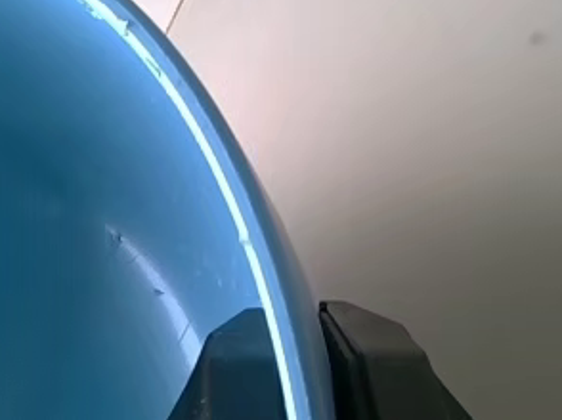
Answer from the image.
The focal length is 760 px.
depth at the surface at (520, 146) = 13.0 cm.
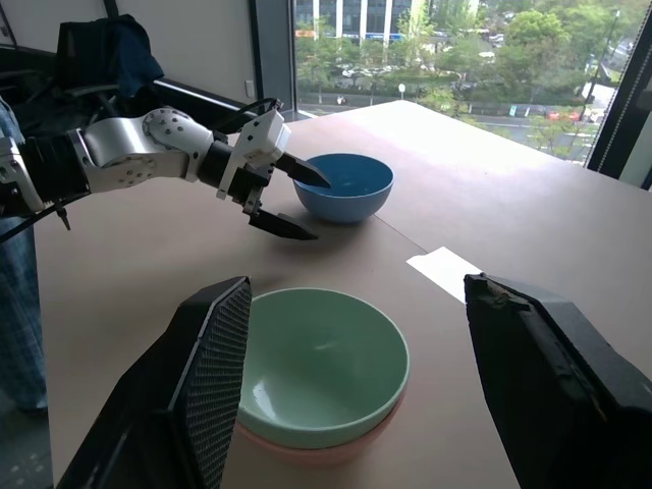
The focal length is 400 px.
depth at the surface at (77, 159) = 35.3 cm.
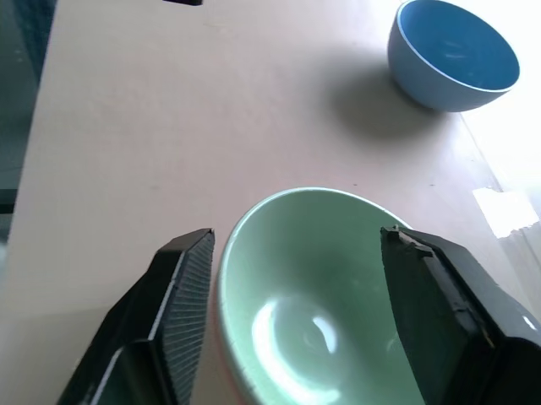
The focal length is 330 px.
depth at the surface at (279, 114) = 27.6 cm.
